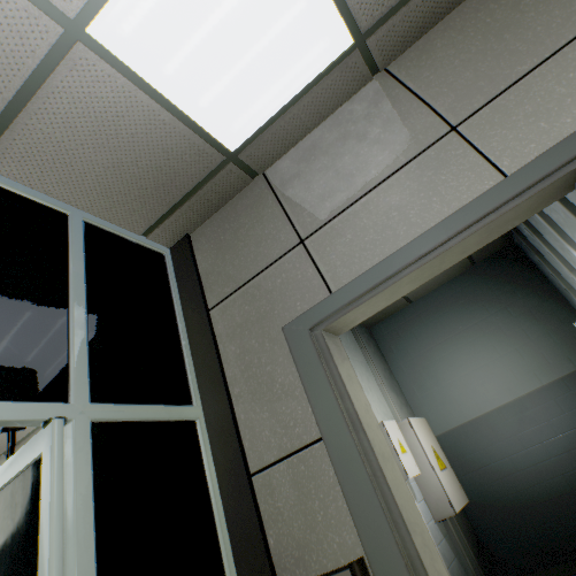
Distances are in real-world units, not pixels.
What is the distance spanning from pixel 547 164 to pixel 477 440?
4110mm

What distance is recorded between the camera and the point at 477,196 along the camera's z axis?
1.65m

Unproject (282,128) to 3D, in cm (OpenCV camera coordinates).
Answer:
(-4, -102, 227)

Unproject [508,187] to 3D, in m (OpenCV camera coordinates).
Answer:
(0.96, -0.44, 1.55)

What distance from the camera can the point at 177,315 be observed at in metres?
2.50

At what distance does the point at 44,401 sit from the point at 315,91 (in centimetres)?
209

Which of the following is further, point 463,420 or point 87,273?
point 463,420

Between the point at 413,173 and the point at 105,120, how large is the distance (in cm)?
163

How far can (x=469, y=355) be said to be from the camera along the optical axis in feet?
16.0

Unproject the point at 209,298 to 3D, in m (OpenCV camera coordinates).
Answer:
(-0.52, 0.06, 2.46)

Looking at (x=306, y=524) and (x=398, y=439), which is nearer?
(x=306, y=524)

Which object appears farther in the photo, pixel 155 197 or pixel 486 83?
pixel 155 197

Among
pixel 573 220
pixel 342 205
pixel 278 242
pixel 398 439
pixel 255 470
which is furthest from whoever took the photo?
pixel 398 439

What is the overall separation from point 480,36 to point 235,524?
2.80 metres

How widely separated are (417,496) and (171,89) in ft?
13.0

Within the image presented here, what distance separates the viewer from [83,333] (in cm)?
184

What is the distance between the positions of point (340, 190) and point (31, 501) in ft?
6.52

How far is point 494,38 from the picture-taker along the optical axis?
1802 millimetres

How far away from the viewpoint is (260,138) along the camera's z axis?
2.28 metres

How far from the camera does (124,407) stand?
1806 millimetres

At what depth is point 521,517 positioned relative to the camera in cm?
420

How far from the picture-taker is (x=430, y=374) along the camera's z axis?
5.09 metres

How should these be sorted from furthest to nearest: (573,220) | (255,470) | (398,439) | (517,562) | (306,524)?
(517,562) → (398,439) → (573,220) → (255,470) → (306,524)
